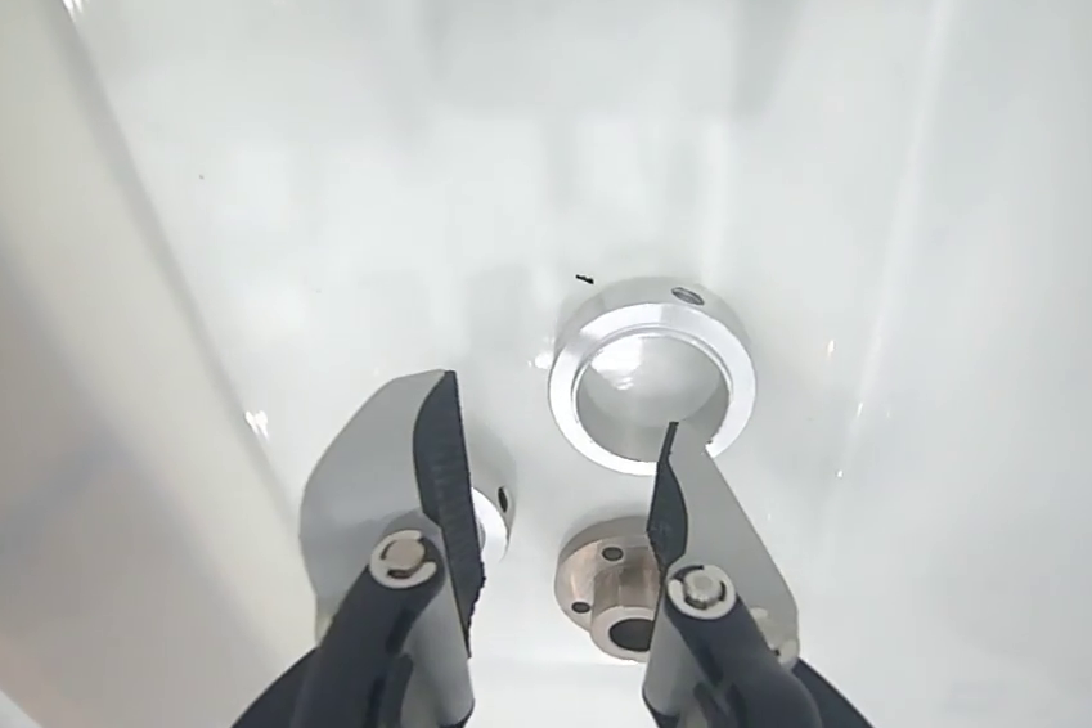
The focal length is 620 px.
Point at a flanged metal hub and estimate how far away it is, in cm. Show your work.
Position in the image: (610, 589)
Opposite edges: (600, 648), (611, 519)
Apparent span = √((611 − 600)² + (648 − 519)²) = 129 px
Actual span ≈ 4.1 cm
Distance = focal length × actual span / apparent span = 620 × 4.1 / 129 = 19.7 cm
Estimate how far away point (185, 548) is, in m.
0.225
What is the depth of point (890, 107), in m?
0.119
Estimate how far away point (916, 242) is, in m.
0.134
